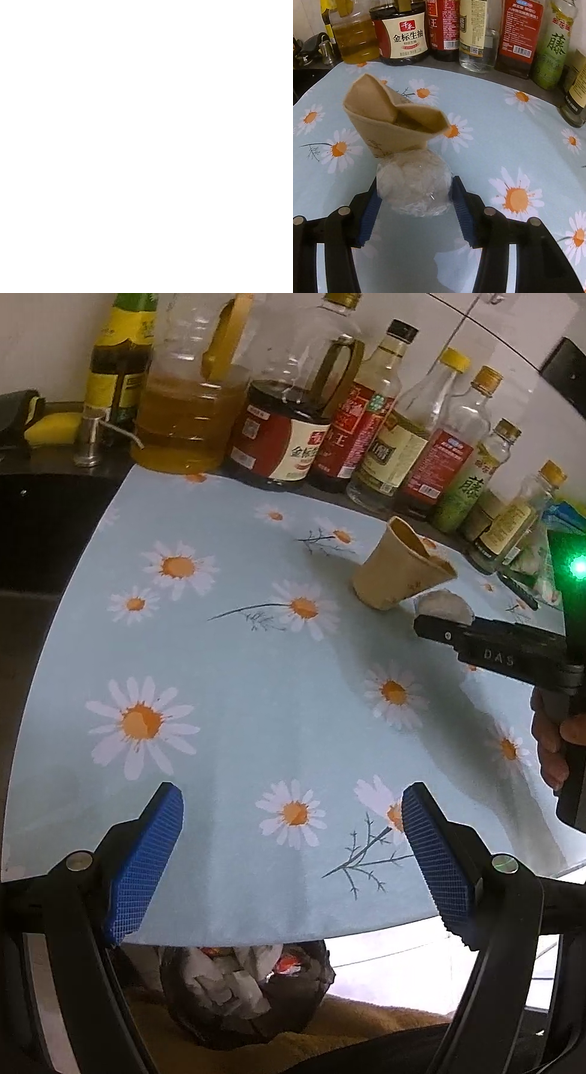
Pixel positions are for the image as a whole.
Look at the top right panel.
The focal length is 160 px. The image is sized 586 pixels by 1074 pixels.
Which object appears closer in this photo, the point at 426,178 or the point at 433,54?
the point at 426,178

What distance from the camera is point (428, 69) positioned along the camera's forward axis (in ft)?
0.83

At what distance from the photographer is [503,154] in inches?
6.56

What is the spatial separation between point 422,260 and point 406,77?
24.8 cm

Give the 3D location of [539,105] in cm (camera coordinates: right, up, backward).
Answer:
(15.7, 6.0, -21.0)

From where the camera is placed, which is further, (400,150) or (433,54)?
(433,54)

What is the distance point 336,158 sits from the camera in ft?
0.53

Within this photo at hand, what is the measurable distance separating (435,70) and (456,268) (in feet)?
0.89

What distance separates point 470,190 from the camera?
14.7 cm

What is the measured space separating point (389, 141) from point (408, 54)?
0.21 m

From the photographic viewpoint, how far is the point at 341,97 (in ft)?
0.73

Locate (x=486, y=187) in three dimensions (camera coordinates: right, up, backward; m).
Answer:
(0.045, -0.039, -0.148)

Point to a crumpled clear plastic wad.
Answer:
(412,174)

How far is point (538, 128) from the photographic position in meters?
0.19

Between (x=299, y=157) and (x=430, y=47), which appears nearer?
(x=299, y=157)

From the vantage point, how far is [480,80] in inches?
9.32

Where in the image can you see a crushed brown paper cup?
(391, 124)

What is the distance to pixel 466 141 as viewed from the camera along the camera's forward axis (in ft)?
0.58

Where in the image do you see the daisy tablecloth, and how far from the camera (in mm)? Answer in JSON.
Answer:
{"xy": [510, 124], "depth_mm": 189}
